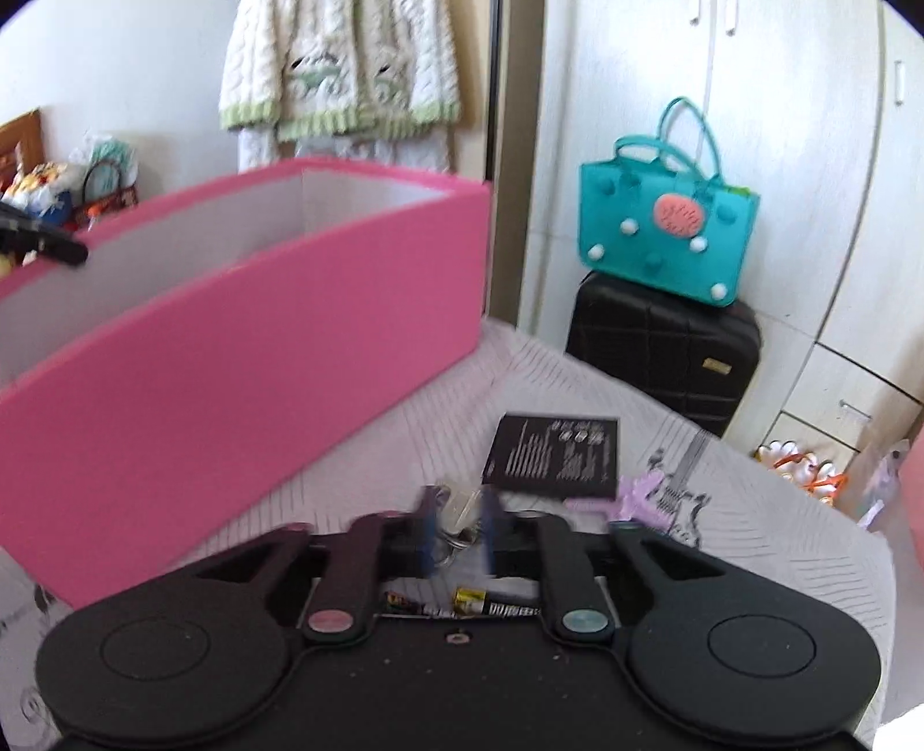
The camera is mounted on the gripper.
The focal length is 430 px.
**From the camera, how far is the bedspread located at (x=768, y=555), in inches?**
6.6 inches or so.

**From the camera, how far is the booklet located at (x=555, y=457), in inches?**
8.0 inches or so.

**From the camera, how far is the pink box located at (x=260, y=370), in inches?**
6.2 inches or so.

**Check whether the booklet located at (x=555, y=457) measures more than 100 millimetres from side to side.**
No.

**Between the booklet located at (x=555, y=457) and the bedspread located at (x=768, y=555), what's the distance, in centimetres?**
~12.9 centimetres

